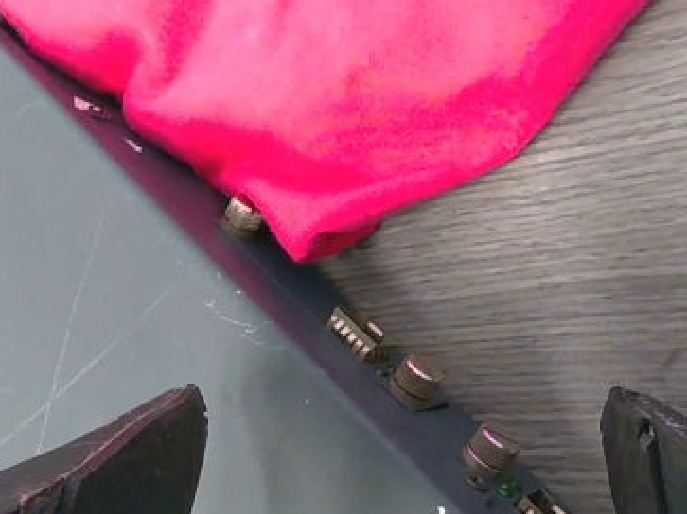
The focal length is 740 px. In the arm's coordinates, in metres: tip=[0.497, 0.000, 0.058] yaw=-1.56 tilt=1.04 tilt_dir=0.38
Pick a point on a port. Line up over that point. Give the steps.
Port: pixel (538, 505)
Where the gripper would land: (487, 402)
Gap right in the image ≈ 0.019 m
Gap up in the image ≈ -0.021 m
Image right, in the arm's axes = (cos(yaw), sin(yaw)) = (cos(-1.56), sin(-1.56)) = (0.011, -1.000)
Image up, in the arm's axes = (-sin(yaw), cos(yaw)) = (1.000, 0.011)
Move = gap right * image right + gap up * image up = 0.019 * (0.011, -1.000) + (-0.021) * (1.000, 0.011) = (-0.021, -0.019) m
New position = tip + move = (0.497, 0.000) + (-0.021, -0.019) = (0.476, -0.019) m
Length of the move = sqrt((-0.021)^2 + (-0.019)^2) = 0.028 m
Lined up already (within 0.02 m)? 0.028 >= 0.02, so no
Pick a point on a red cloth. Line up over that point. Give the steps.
Red cloth: pixel (345, 38)
Where the gripper would land: (487, 402)
Gap right in the image ≈ -0.028 m
Gap up in the image ≈ 0.089 m
Image right, in the arm's axes = (cos(yaw), sin(yaw)) = (cos(-1.56), sin(-1.56)) = (0.011, -1.000)
Image up, in the arm's axes = (-sin(yaw), cos(yaw)) = (1.000, 0.011)
Move = gap right * image right + gap up * image up = -0.028 * (0.011, -1.000) + 0.089 * (1.000, 0.011) = (0.089, 0.029) m
New position = tip + move = (0.497, 0.000) + (0.089, 0.029) = (0.586, 0.029) m
Length of the move = sqrt(0.089^2 + 0.029^2) = 0.094 m
Lined up already (within 0.02 m)? 0.094 >= 0.02, so no
